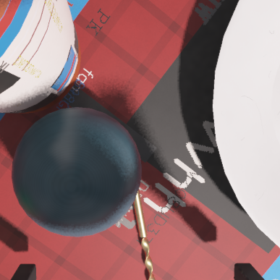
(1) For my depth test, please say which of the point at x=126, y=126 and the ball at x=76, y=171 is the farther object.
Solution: point at x=126, y=126
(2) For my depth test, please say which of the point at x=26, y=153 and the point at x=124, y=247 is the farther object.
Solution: point at x=124, y=247
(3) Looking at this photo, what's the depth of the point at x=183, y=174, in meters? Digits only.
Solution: 0.154
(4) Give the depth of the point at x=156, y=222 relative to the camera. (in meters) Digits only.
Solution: 0.155
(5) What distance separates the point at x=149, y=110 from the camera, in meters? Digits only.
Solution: 0.148
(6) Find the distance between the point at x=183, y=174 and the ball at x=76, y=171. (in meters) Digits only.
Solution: 0.080
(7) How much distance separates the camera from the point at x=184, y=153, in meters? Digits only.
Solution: 0.153
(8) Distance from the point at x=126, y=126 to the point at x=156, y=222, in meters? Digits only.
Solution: 0.058
